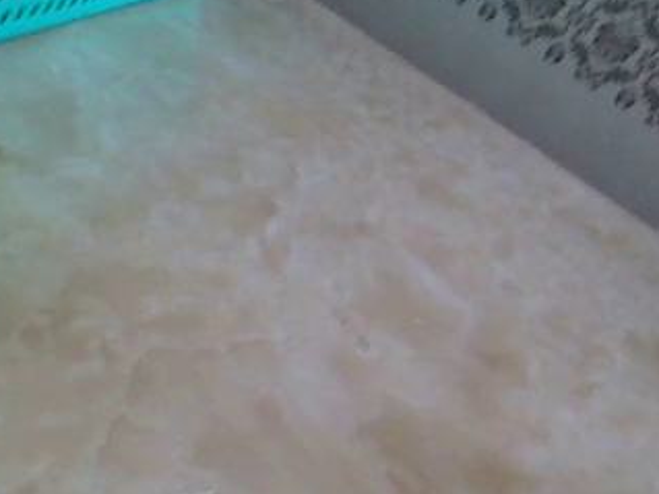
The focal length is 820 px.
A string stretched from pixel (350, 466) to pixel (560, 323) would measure 18.0 cm.
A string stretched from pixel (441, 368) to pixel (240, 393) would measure 9.6 cm.
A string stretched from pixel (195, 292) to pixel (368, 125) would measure 22.7 cm.
